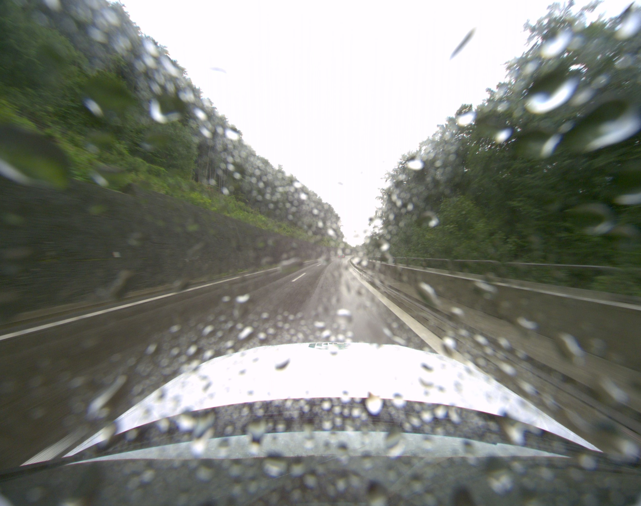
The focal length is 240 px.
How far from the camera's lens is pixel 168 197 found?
13.8m

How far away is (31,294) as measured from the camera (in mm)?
6256

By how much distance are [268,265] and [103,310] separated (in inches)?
779

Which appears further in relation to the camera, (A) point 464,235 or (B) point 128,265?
(A) point 464,235

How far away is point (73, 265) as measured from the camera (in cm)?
752

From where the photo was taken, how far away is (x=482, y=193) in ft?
100

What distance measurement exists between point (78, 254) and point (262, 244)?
2161 centimetres

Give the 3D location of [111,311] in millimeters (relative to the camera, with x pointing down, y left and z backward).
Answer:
(1652, 5967, -6715)

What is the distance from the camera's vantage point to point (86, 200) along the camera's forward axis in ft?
29.2

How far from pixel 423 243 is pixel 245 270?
49.7 feet

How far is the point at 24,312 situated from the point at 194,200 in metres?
12.5

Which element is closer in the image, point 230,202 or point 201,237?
point 201,237

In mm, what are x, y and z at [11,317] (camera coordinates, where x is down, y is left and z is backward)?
(1532, 7435, -5686)

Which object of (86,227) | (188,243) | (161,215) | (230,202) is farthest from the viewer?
(230,202)

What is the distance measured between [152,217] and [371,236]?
3582 cm

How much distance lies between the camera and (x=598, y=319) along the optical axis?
117 inches

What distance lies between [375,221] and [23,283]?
4062cm

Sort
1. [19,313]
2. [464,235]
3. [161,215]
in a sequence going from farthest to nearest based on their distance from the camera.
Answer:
1. [464,235]
2. [161,215]
3. [19,313]

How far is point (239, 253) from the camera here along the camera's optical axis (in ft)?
70.5

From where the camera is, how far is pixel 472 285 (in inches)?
221

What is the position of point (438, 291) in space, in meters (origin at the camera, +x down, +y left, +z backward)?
(1.21, -3.48, -7.39)

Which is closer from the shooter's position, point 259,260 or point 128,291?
point 128,291

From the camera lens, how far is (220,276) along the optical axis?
15.3 meters
